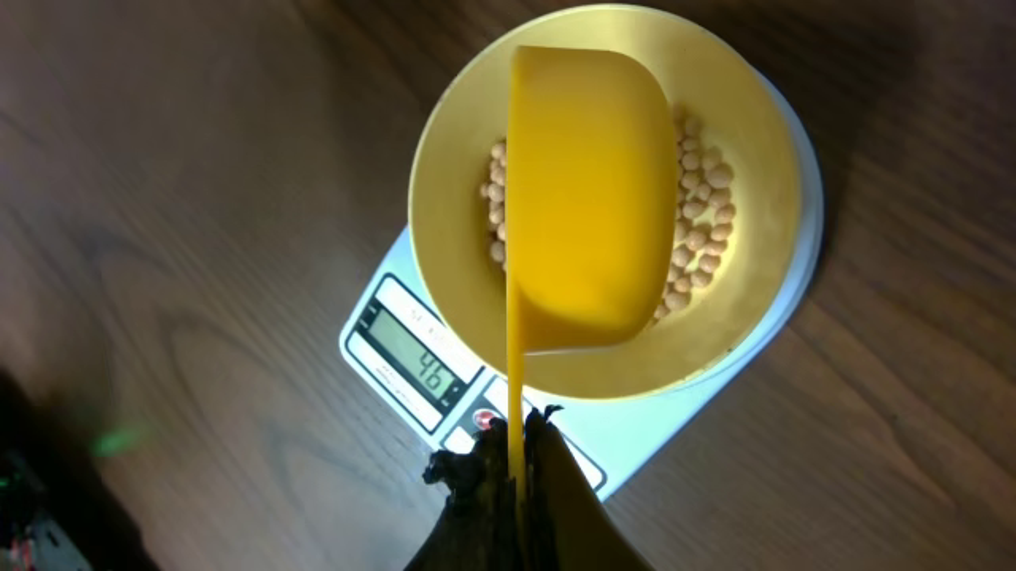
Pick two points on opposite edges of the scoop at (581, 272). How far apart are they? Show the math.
Actual size ≈ 2.9 cm
Endpoints: (508, 272), (665, 272)
Size in pixels = 665 - 508 = 157 px
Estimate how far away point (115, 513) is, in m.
0.39
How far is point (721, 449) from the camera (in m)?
0.23
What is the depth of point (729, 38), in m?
0.21
